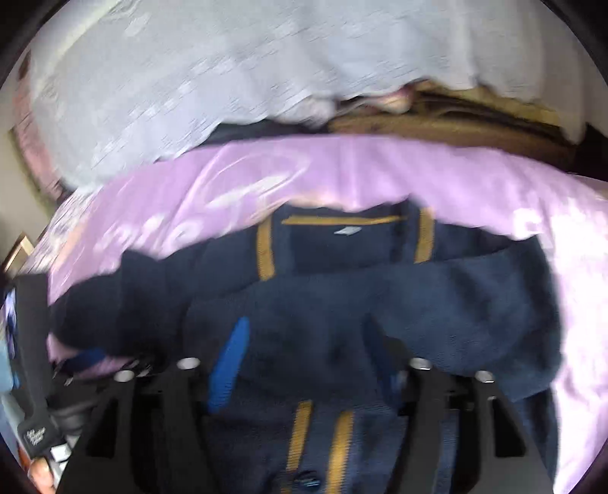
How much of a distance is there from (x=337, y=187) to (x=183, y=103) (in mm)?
483

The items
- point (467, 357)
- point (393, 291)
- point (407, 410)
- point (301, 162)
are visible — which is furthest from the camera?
point (301, 162)

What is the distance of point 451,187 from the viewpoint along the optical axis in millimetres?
210

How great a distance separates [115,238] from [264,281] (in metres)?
0.30

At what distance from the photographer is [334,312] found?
0.17 metres

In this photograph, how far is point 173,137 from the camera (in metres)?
0.49

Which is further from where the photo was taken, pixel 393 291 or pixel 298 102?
pixel 298 102

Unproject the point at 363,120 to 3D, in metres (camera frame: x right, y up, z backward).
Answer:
(0.119, 0.280, -0.408)

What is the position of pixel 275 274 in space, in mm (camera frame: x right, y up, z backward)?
(-25, -15, -197)

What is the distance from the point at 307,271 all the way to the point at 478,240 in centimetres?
16.1

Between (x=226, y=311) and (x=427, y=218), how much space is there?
195mm

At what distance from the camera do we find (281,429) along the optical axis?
0.353 ft

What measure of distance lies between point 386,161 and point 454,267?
0.15 meters

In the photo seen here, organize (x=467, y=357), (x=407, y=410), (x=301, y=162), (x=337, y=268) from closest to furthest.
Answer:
1. (x=407, y=410)
2. (x=467, y=357)
3. (x=337, y=268)
4. (x=301, y=162)

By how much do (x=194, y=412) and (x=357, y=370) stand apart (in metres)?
0.10

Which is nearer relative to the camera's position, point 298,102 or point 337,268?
point 337,268

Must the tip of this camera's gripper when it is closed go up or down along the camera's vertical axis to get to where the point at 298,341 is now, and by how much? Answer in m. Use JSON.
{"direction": "down", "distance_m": 0.022}

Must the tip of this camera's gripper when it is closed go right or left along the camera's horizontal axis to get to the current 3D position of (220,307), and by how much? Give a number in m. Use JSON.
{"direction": "left", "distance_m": 0.072}

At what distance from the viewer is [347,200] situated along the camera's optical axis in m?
0.24

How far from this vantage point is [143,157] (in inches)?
20.82

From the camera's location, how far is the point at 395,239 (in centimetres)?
19.7

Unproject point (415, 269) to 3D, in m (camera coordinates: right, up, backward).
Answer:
(0.087, -0.010, -0.169)

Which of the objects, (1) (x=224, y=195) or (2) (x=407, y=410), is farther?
(1) (x=224, y=195)

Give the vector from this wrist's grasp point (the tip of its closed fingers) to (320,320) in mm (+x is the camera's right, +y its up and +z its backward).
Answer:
(10, -10, -36)

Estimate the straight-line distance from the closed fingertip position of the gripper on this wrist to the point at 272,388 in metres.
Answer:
0.05

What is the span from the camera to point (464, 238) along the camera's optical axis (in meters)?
0.18

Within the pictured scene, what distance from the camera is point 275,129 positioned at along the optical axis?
1.568 ft
